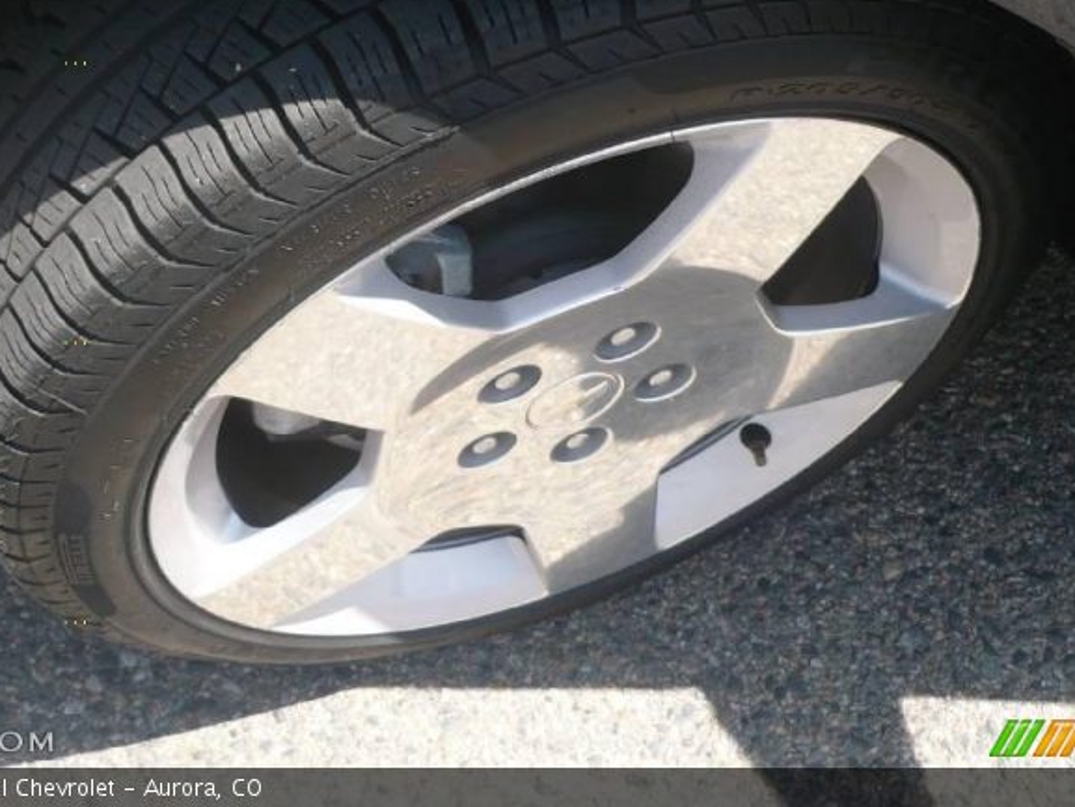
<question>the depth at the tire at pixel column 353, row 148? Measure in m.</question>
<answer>1.15</answer>
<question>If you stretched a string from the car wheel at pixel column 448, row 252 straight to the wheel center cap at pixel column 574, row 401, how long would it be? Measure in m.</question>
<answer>0.12</answer>
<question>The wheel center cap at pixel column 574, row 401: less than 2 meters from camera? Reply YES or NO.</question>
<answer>YES</answer>
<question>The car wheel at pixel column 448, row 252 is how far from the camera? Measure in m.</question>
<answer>1.31</answer>
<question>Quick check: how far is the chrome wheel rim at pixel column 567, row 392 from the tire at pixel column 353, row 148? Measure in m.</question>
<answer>0.26</answer>
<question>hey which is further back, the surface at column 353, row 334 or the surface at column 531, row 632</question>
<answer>surface at column 531, row 632</answer>
